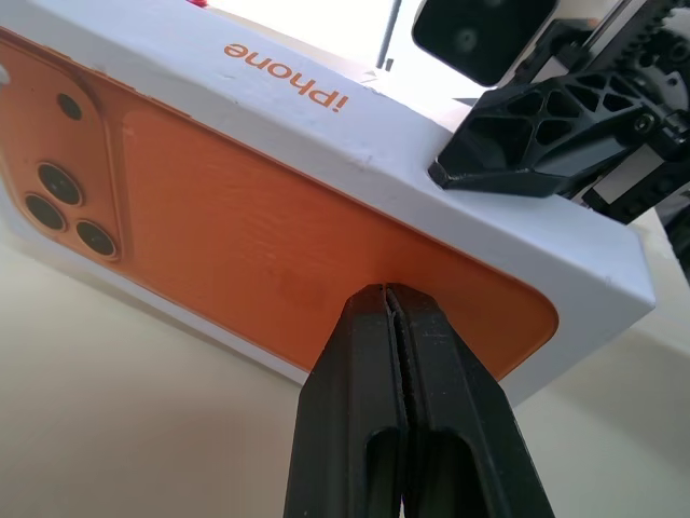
Estimate how far from the lens the point at [649, 51] is. (in inches) Answer: 5.0
Out of the point at [373, 324] and the point at [58, 109], which is closer in? Answer: point at [373, 324]
What's the distance between the point at [373, 324] and the point at [319, 421] in inches? Answer: 0.9
